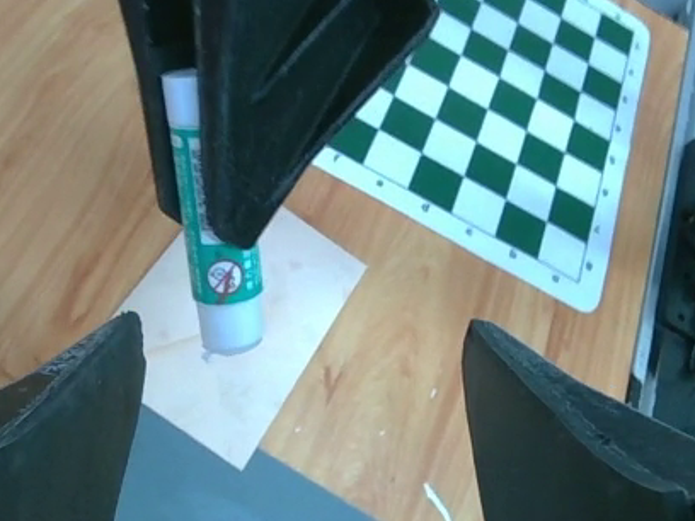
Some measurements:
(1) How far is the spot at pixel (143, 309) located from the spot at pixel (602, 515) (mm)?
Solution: 382 mm
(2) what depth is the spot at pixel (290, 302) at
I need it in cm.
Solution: 47.0 cm
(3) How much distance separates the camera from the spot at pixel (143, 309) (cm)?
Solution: 43.4 cm
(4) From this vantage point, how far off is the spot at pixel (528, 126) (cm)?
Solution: 61.1 cm
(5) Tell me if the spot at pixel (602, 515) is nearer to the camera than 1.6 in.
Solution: no
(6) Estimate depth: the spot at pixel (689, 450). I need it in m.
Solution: 0.090 m
